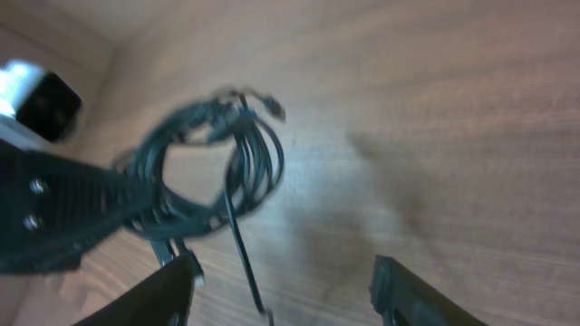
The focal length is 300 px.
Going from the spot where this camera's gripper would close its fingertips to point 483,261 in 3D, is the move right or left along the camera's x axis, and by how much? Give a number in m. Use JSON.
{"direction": "right", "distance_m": 0.129}

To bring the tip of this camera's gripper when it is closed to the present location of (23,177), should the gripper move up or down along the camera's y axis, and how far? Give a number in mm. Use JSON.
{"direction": "up", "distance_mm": 26}

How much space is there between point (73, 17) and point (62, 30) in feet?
0.155

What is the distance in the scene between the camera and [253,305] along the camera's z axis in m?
0.287

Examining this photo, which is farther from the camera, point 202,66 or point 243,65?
point 202,66

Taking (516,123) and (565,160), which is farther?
(516,123)

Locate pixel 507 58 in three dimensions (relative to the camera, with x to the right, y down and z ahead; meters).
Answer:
(0.166, -0.078, 0.219)

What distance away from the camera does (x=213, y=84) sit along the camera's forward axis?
46.2cm

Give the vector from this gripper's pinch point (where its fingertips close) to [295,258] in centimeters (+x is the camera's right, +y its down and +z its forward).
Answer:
(0.8, 5.5, 18.0)

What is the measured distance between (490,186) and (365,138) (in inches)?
4.14

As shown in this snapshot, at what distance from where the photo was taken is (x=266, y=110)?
363 mm

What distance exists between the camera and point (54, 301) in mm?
566

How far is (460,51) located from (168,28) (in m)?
0.618

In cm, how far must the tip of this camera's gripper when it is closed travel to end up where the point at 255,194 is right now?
8.9

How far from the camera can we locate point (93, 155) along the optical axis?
687 millimetres

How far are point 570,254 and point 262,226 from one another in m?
0.238

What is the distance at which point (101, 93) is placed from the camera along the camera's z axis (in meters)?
0.803

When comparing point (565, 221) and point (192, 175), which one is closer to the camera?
point (565, 221)

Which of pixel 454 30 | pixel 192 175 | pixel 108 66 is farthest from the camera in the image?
pixel 108 66

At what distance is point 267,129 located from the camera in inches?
13.91

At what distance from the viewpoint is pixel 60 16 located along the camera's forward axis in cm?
75.7

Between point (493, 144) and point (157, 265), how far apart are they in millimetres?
410

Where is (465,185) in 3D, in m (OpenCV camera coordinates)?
(0.128, 0.017, 0.210)

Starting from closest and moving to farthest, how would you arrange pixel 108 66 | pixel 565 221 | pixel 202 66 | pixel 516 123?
pixel 565 221, pixel 516 123, pixel 202 66, pixel 108 66

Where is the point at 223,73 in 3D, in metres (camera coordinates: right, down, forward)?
(-0.099, -0.137, 0.454)

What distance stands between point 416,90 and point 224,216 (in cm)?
19.5

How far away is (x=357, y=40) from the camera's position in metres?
0.313
